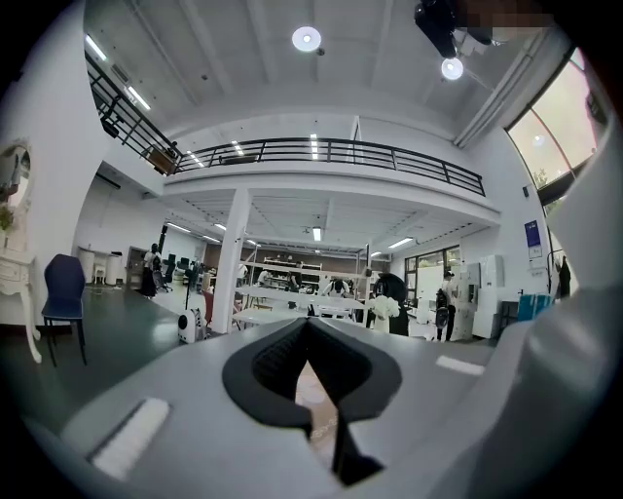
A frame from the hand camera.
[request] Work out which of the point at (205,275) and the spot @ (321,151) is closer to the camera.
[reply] The spot @ (321,151)
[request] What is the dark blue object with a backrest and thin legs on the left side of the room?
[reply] It is a chair.
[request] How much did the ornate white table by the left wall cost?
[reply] The photo can't tell us how much that table cost.
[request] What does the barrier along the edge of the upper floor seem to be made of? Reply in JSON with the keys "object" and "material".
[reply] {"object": "barrier", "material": "metal"}
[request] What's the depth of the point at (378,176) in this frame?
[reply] ~204 cm
